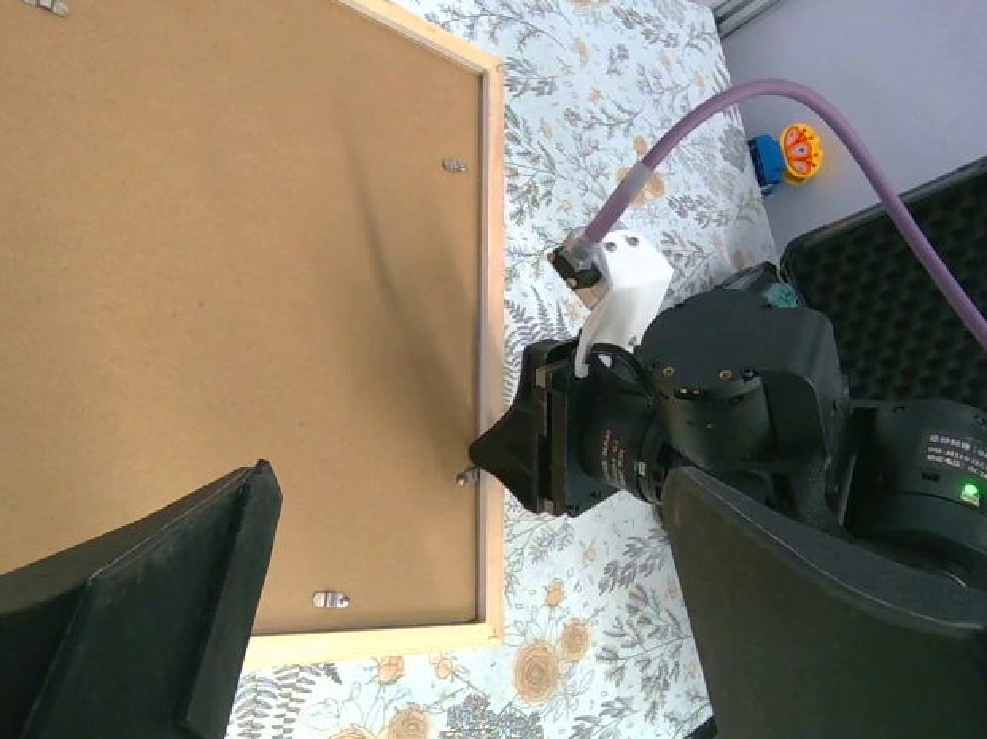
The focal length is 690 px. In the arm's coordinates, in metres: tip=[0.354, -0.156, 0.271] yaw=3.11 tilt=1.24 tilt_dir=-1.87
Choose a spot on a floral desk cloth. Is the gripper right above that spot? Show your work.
Floral desk cloth: pixel (585, 692)
Where the gripper would land: (170, 533)
Error right in the picture ≈ 0.298 m
Error up in the picture ≈ -0.101 m
Picture right, in the arm's axes = (cos(yaw), sin(yaw)) = (cos(3.11), sin(3.11)) = (-1.000, 0.032)
Picture up, in the arm's axes = (-sin(yaw), cos(yaw)) = (-0.032, -1.000)
Move = error right × picture right + error up × picture up = 0.298 × (-1.000, 0.032) + (-0.101) × (-0.032, -1.000) = (-0.295, 0.111) m
Goal = tip + move = (0.354, -0.156) + (-0.295, 0.111) = (0.059, -0.045) m
Length of the move = √((-0.295)² + 0.111²) = 0.315 m
Lined up (within 0.02 m)? 0.315 ≥ 0.02, so no
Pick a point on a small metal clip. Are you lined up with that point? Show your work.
Small metal clip: pixel (328, 599)
Where the gripper would land: (170, 533)
Error right in the picture ≈ 0.089 m
Error up in the picture ≈ -0.033 m
Picture right, in the arm's axes = (cos(yaw), sin(yaw)) = (cos(3.11), sin(3.11)) = (-1.000, 0.032)
Picture up, in the arm's axes = (-sin(yaw), cos(yaw)) = (-0.032, -1.000)
Move = error right × picture right + error up × picture up = 0.089 × (-1.000, 0.032) + (-0.033) × (-0.032, -1.000) = (-0.088, 0.036) m
Goal = tip + move = (0.354, -0.156) + (-0.088, 0.036) = (0.266, -0.120) m
Length of the move = √((-0.088)² + 0.036²) = 0.095 m
Lined up (within 0.02 m)? 0.095 ≥ 0.02, so no
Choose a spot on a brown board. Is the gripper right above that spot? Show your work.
Brown board: pixel (210, 305)
Where the gripper would land: (170, 533)
Error right in the picture ≈ 0.006 m
Error up in the picture ≈ 0.125 m
Picture right, in the arm's axes = (cos(yaw), sin(yaw)) = (cos(3.11), sin(3.11)) = (-1.000, 0.032)
Picture up, in the arm's axes = (-sin(yaw), cos(yaw)) = (-0.032, -1.000)
Move = error right × picture right + error up × picture up = 0.006 × (-1.000, 0.032) + 0.125 × (-0.032, -1.000) = (-0.010, -0.125) m
Goal = tip + move = (0.354, -0.156) + (-0.010, -0.125) = (0.344, -0.281) m
Length of the move = √((-0.010)² + (-0.125)²) = 0.125 m
Lined up (within 0.02 m)? 0.125 ≥ 0.02, so no
